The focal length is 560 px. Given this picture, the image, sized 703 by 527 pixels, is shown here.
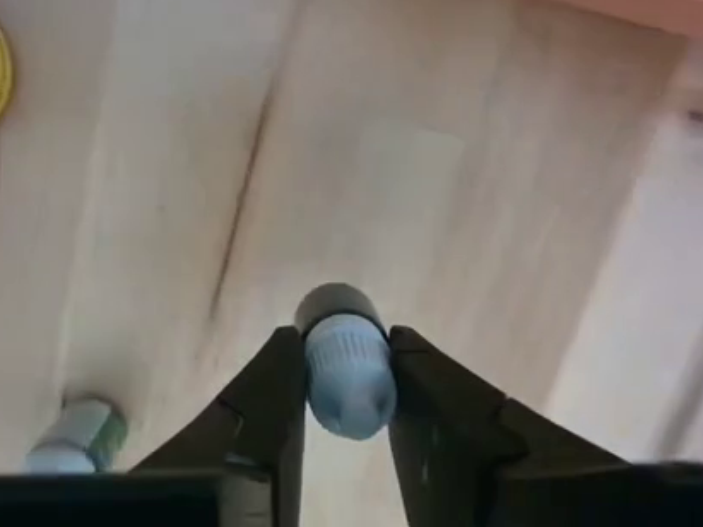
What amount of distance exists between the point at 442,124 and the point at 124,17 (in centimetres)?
8.0

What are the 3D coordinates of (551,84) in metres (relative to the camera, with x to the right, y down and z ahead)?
(0.048, -0.043, 0.139)

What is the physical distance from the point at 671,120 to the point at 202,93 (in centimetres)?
11.5

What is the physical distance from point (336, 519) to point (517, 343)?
72mm

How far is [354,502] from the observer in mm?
161

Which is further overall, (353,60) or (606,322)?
(606,322)

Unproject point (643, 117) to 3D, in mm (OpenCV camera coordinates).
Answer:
(71, -36, 143)

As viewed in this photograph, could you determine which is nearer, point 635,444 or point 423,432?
point 423,432

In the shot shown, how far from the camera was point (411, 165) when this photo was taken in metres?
0.14

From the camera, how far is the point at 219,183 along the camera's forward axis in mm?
137

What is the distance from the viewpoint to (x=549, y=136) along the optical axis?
0.14 metres

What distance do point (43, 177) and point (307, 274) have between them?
0.07 meters

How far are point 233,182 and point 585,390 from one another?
111 mm

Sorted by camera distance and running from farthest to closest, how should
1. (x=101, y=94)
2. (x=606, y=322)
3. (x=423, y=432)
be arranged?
(x=606, y=322) > (x=101, y=94) > (x=423, y=432)

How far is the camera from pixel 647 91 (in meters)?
0.14

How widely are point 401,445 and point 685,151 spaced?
106 mm

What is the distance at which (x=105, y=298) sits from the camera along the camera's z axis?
14.0 cm

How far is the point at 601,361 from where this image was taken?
6.19 inches

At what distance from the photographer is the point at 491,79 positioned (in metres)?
0.14

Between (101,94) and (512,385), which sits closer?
(101,94)

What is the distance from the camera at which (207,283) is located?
0.466 ft

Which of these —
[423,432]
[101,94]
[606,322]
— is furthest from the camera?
[606,322]

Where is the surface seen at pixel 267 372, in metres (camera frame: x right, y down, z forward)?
(-0.013, 0.016, 0.084)
